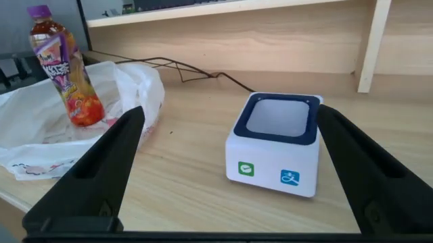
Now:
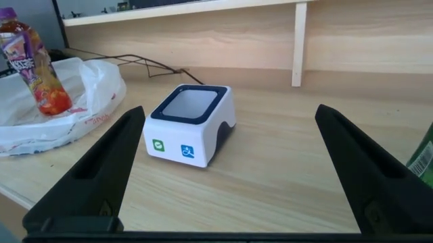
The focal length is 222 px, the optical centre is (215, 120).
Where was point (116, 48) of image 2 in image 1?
[140, 51]
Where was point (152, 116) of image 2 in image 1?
[236, 133]
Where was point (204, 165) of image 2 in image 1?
[312, 195]
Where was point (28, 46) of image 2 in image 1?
[64, 49]
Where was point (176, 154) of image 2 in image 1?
[269, 179]
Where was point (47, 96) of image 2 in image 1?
[81, 105]
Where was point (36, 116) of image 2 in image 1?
[67, 127]
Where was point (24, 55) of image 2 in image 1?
[59, 59]
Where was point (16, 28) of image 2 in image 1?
[50, 29]
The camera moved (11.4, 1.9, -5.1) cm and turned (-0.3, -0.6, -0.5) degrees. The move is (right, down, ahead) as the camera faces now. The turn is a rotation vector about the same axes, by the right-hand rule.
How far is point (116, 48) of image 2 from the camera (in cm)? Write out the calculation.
In image 1: (140, 51)
Lens distortion: small
Corrected for the turn = (140, 51) rotated by (0.3, 0.6, 0.5) degrees = (143, 49)
Shift in x = 143 - 116 = 27 px
Pixels from centre = 143 - 215 = -72 px
Depth = (focal length * move right - pixels from centre * move ahead) / shift = (222 * 11.4 - (-72) * (-5.1)) / 27 = (2530.8 - 367.2) / 27 = 2163.6 / 27 = 80.1 cm
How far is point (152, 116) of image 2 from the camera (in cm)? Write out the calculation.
In image 1: (236, 133)
Lens distortion: small
Corrected for the turn = (236, 133) rotated by (0.3, 0.6, 0.5) degrees = (238, 132)
Shift in x = 238 - 152 = 86 px
Pixels from centre = 238 - 215 = 23 px
Depth = (focal length * move right - pixels from centre * move ahead) / shift = (222 * 11.4 - 23 * (-5.1)) / 86 = (2530.8 - (-117.3)) / 86 = 2648.1 / 86 = 30.8 cm
